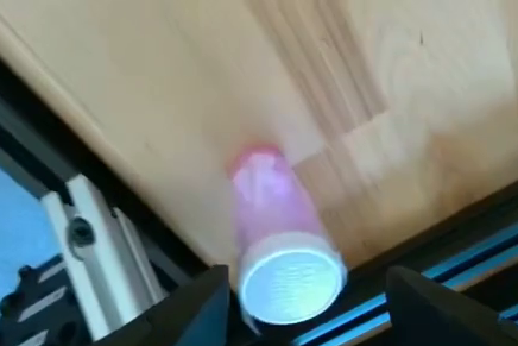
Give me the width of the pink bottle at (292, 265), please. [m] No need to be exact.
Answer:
approx. 0.02 m
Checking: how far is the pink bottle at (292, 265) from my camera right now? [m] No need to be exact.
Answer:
approx. 0.09 m
